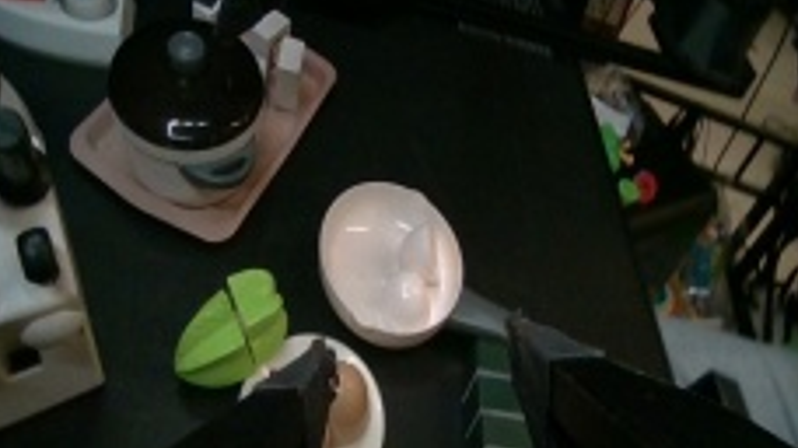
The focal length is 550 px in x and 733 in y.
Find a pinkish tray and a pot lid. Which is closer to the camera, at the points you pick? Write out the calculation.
Pinkish tray: at (96, 141), depth ≈ 42.3 cm
Pot lid: at (173, 85), depth ≈ 37.9 cm
Compare the depths: 37.9 < 42.3
Answer: pot lid
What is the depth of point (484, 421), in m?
0.365
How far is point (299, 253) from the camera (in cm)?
43.4
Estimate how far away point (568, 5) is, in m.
0.769
